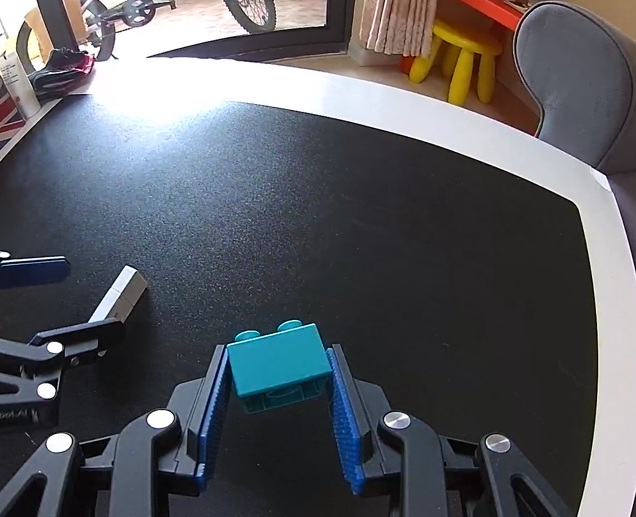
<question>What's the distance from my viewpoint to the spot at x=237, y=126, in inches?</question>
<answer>About 12 in.</answer>
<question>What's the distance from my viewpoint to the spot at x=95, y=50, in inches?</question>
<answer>About 42 in.</answer>
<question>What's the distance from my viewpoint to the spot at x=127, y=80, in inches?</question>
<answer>About 14 in.</answer>
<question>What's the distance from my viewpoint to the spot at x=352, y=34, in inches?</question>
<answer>About 48 in.</answer>
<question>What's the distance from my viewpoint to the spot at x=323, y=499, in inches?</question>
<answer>About 6 in.</answer>
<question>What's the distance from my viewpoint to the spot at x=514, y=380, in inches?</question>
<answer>About 7 in.</answer>
